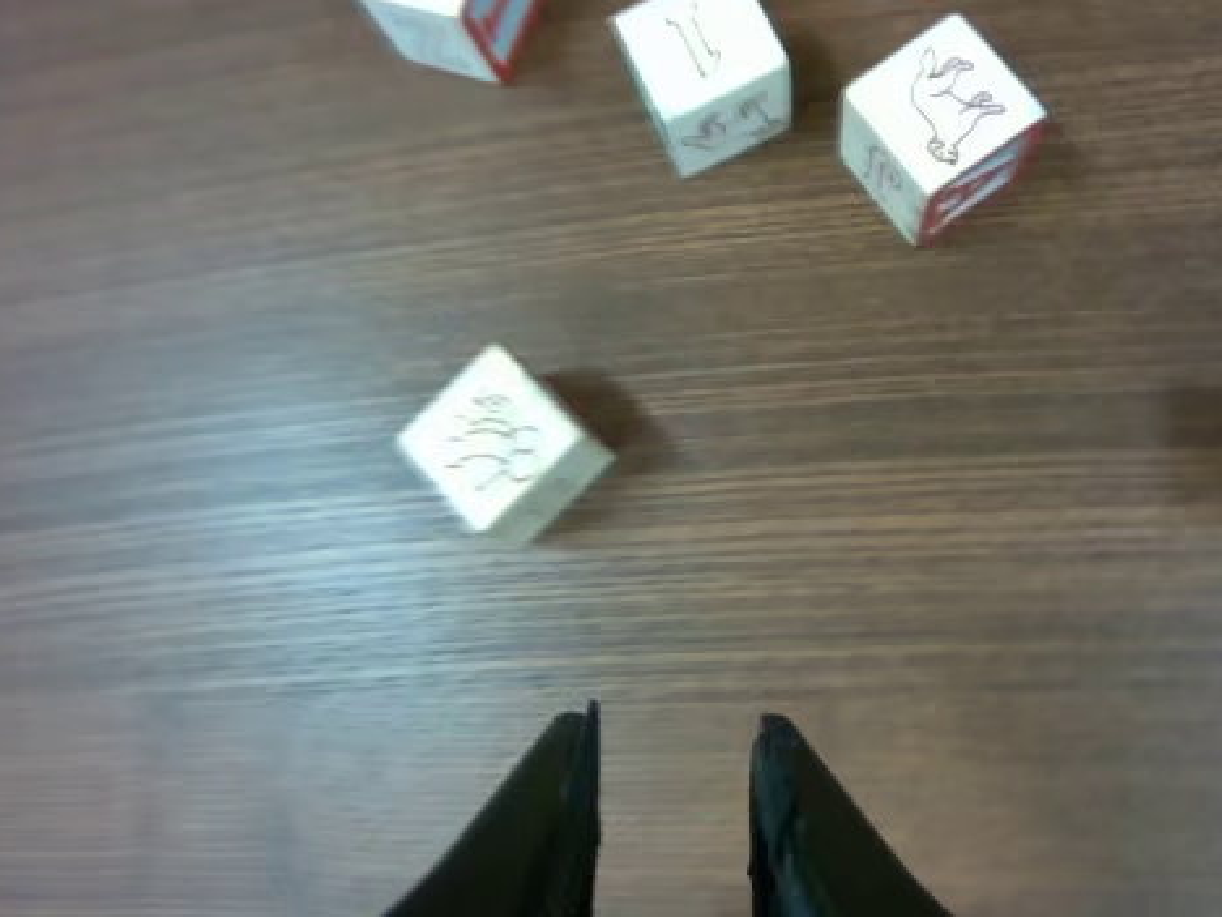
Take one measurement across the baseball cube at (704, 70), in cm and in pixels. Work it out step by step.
True span: about 3.3 cm
Opposite edges: (643, 100), (775, 37)
Apparent span = sqrt((775 - 643)^2 + (100 - 37)^2) = 146 px
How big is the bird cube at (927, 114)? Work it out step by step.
True span: about 3.9 cm
Opposite edges: (887, 61), (989, 194)
Apparent span = sqrt((989 - 887)^2 + (194 - 61)^2) = 168 px
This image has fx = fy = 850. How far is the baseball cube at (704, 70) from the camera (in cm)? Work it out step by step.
Depth = focal length * true span / apparent span = 850 * 3.3 / 146 = 19.2 cm
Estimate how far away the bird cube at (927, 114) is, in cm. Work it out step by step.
Depth = focal length * true span / apparent span = 850 * 3.9 / 168 = 19.7 cm
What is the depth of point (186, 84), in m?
0.252
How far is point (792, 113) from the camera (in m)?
0.218
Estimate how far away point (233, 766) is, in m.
0.212
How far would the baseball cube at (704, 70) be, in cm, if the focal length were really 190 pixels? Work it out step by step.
Depth = focal length * true span / apparent span = 190 * 3.3 / 146 = 4.3 cm
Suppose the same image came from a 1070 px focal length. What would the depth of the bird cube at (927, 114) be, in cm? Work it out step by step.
Depth = focal length * true span / apparent span = 1070 * 3.9 / 168 = 24.8 cm
